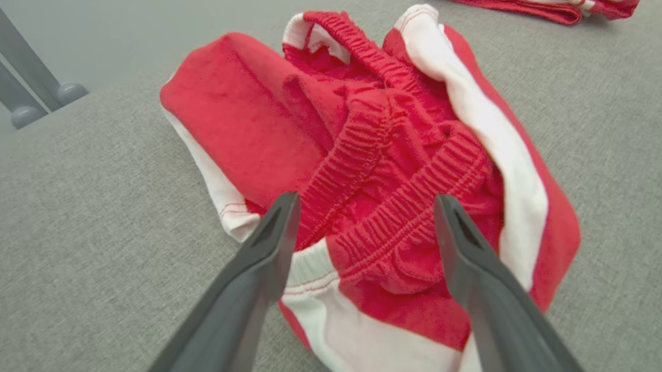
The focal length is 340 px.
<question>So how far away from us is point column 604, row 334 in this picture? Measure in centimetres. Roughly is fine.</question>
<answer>13 centimetres</answer>
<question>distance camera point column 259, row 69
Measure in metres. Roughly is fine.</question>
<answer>0.16 metres</answer>
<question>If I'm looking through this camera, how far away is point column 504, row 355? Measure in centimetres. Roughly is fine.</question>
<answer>6 centimetres</answer>
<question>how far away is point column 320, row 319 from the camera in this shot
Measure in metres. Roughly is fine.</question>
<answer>0.12 metres</answer>
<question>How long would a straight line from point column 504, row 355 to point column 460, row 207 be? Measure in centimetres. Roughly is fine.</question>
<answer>4 centimetres</answer>
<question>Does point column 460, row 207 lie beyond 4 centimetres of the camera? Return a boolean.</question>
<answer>true</answer>
